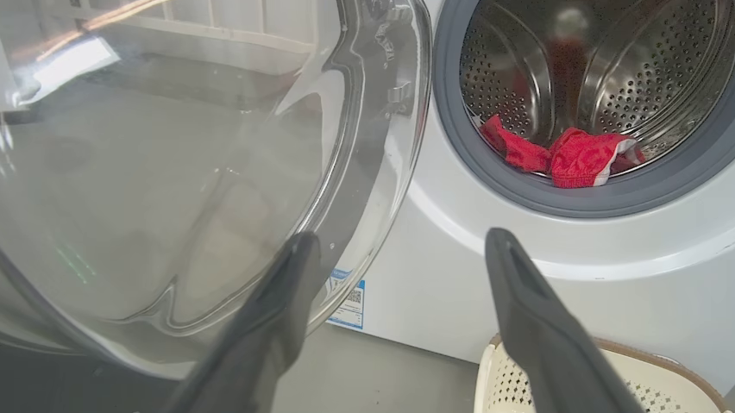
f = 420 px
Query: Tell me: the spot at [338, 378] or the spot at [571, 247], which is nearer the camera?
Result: It's the spot at [571, 247].
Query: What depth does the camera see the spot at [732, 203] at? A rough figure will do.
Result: Depth: 42 cm.
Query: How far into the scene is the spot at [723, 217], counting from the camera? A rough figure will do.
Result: I'd estimate 43 cm.
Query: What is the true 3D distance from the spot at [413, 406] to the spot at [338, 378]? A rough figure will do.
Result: approx 12 cm
